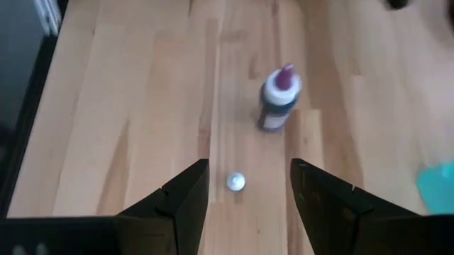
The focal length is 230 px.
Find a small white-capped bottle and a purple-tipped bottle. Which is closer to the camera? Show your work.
Small white-capped bottle: pixel (235, 182), depth ≈ 22.6 cm
Purple-tipped bottle: pixel (277, 98), depth ≈ 19.0 cm
Compare the depths: 19.0 < 22.6
Closer: purple-tipped bottle
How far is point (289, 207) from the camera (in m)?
0.250
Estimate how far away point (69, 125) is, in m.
0.283
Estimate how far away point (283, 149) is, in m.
0.267
